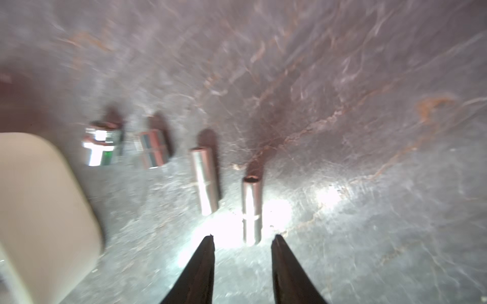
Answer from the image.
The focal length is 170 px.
- Does the long socket at (251,208) fit in 3 cm of space side to side?
- Yes.
- What's the real length of the long socket at (251,208), longest dimension, in cm? A rough figure will do.
- Around 5 cm.
- How far away from the viewer does the long socket at (251,208) sit, in cm? A rough figure will do.
- Around 13 cm.
